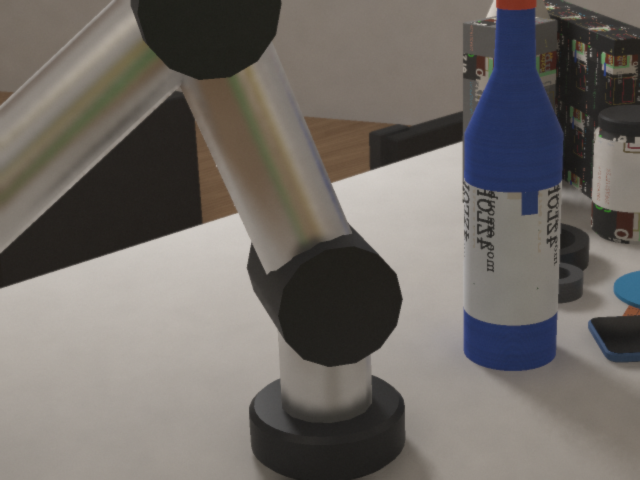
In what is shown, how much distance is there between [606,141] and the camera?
119.4 cm

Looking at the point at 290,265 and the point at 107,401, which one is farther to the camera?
the point at 107,401

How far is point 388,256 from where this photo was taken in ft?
3.97

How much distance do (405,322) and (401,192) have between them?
1.222 feet

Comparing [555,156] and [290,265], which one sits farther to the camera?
[555,156]

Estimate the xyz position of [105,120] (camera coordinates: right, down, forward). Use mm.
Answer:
(-128, -71, 715)

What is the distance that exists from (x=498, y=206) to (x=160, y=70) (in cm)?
31.7

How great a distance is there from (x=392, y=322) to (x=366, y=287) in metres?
0.03

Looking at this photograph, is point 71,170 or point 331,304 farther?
point 331,304

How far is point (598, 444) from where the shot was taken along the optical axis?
848 mm

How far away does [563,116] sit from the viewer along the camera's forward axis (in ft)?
4.62

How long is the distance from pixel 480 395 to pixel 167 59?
15.12 inches

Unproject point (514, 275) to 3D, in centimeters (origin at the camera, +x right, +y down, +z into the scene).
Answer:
(15.1, 2.8, 93.2)

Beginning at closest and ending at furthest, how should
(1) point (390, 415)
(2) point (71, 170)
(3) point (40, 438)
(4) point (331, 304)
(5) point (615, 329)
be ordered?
(2) point (71, 170)
(4) point (331, 304)
(1) point (390, 415)
(3) point (40, 438)
(5) point (615, 329)

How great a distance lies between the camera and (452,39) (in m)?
4.02

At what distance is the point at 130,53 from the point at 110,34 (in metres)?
0.02

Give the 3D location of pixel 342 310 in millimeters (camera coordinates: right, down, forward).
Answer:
(15, 46, 779)

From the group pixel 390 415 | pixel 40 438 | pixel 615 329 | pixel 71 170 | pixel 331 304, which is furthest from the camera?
pixel 615 329

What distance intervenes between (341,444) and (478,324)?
0.682 ft

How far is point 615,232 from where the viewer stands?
3.985ft

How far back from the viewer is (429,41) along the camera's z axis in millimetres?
4060

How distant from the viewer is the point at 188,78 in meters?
0.73

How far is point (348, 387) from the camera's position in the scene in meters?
0.81
